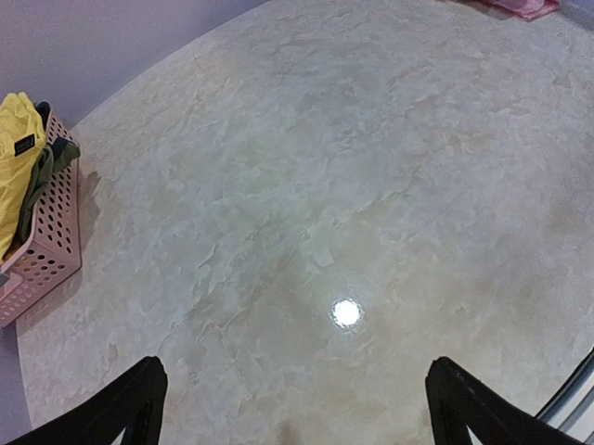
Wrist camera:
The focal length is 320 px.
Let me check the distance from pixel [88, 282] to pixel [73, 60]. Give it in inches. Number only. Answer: 17
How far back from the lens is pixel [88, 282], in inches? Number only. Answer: 12
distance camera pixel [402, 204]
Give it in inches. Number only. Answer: 10
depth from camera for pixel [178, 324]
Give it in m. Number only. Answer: 0.25
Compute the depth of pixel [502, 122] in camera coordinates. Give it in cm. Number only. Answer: 27
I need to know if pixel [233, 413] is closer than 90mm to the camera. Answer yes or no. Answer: no
